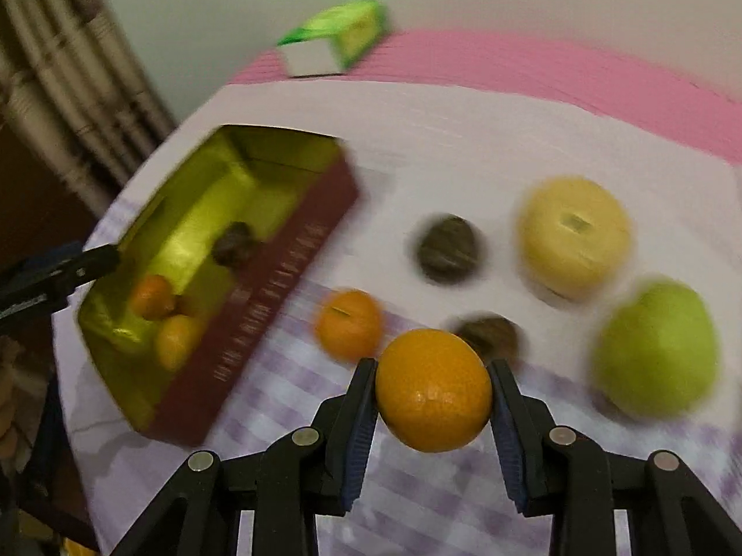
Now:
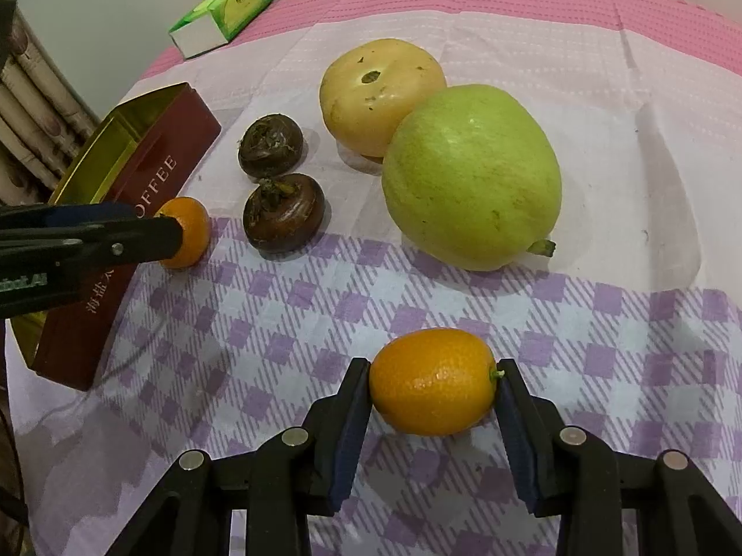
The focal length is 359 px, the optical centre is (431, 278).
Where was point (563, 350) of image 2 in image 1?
hidden
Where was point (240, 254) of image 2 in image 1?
hidden
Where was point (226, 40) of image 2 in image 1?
[342, 70]
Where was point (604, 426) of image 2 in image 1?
hidden
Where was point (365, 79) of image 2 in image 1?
[568, 223]
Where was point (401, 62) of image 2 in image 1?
[606, 217]
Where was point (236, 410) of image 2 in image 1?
[422, 508]
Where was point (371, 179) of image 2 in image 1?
[554, 313]
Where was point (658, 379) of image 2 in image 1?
[728, 491]
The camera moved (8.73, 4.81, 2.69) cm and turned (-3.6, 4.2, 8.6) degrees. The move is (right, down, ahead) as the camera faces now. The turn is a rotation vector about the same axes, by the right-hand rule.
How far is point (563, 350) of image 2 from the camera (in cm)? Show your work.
In image 1: hidden, so can't triangulate
Depth by eye ≈ 12.7 cm
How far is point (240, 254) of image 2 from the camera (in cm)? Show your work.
In image 1: hidden, so can't triangulate
Depth by eye ≈ 17.0 cm
